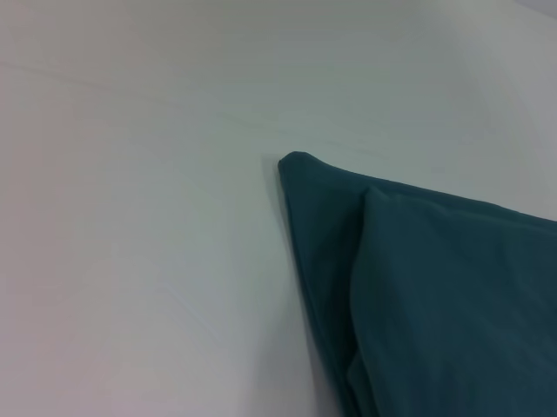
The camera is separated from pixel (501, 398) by 0.283 metres.
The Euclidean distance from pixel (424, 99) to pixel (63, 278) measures 0.396 metres.
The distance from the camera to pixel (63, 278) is 0.236 metres.
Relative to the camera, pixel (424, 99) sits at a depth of 0.519 metres.
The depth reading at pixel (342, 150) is 0.396 metres.
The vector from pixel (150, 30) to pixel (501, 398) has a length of 0.349 metres.
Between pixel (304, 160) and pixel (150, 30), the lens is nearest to pixel (304, 160).
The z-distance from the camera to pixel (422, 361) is 0.274 metres.
